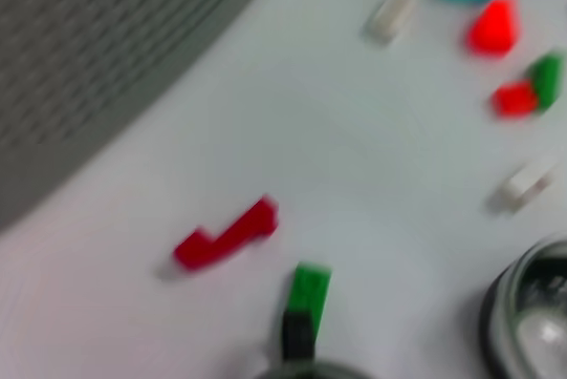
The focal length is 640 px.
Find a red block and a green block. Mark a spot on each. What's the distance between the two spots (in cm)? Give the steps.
Red block: pixel (227, 234), depth ≈ 28.3 cm
Green block: pixel (309, 288), depth ≈ 28.3 cm
Offset across the image ≈ 4.3 cm
Depth offset = 28.3 - 28.3 = 0.0 cm
Distance = √(offset across the image² + depth offset²) = √(4.3² + 0.0²) = 4.3 cm
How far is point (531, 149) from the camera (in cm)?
34.3
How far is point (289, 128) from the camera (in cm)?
33.2
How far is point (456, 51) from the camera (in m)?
0.372
